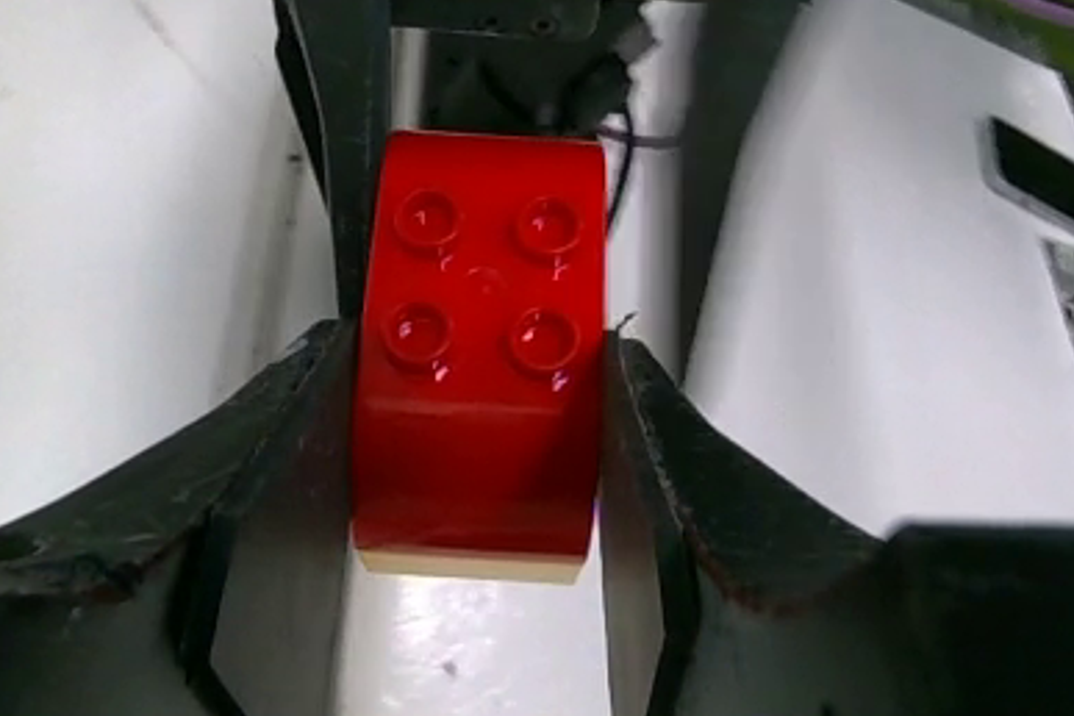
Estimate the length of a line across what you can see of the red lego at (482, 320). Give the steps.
Real size: about 6.0 cm
Endpoints: (469, 567), (492, 137)
Size in pixels = sqrt((492 - 469)^2 + (567 - 137)^2) = 431 px
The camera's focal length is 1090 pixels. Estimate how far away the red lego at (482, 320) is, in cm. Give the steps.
Distance from the camera = focal length * real size / size in pixels = 1090 * 6.0 / 431 = 15.2 cm
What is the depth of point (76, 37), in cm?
52.0
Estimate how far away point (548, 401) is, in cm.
13.9
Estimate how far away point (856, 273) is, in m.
0.692
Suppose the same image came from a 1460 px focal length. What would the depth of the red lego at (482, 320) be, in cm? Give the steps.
Distance from the camera = focal length * real size / size in pixels = 1460 * 6.0 / 431 = 20.3 cm
